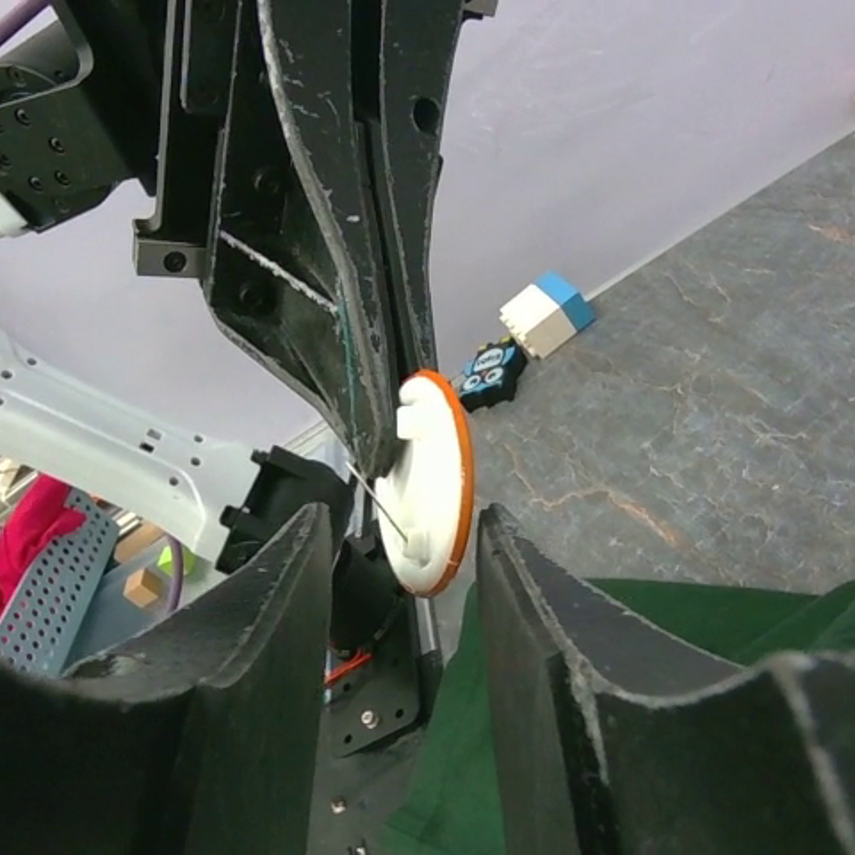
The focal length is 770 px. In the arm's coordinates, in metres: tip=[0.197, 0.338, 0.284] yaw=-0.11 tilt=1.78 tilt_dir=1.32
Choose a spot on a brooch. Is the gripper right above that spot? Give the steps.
Brooch: at (439, 471)
Where the gripper would land: (403, 516)
Offset right in the picture: about 0.012 m
Offset up in the picture: about -0.003 m
Picture right, in the arm's axes = (cos(yaw), sin(yaw)) = (cos(-0.11), sin(-0.11)) = (0.994, -0.110)
Picture up, in the arm's axes = (-sin(yaw), cos(yaw)) = (0.110, 0.994)
Move = offset right * picture right + offset up * picture up = 0.012 * (0.994, -0.110) + (-0.003) * (0.110, 0.994) = (0.012, -0.004) m
Goal = tip + move = (0.197, 0.338) + (0.012, -0.004) = (0.209, 0.334) m
Distance to move = sqrt(0.012^2 + (-0.004)^2) = 0.013 m
Lined up (within 0.02 m)? 0.013 < 0.02, so yes
